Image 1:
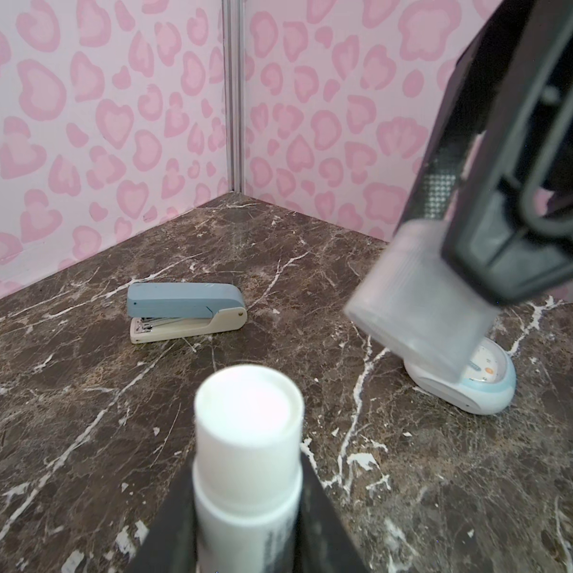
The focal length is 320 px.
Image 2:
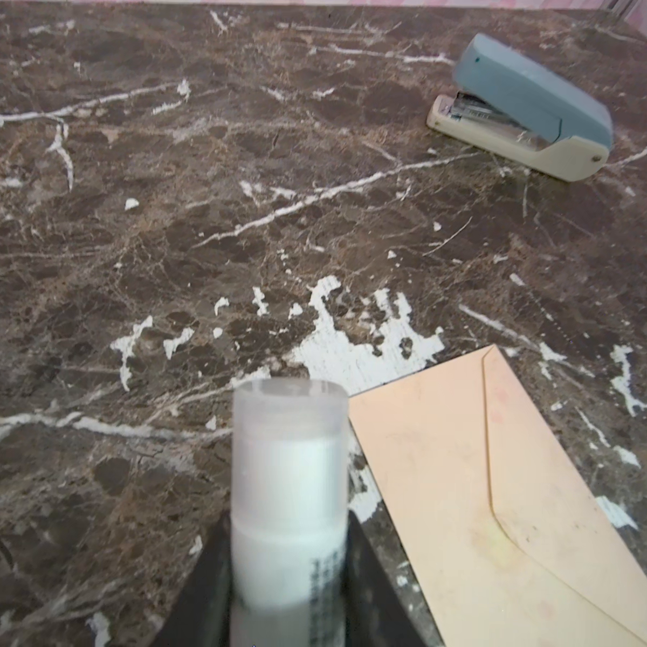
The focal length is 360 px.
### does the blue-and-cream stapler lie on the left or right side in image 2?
right

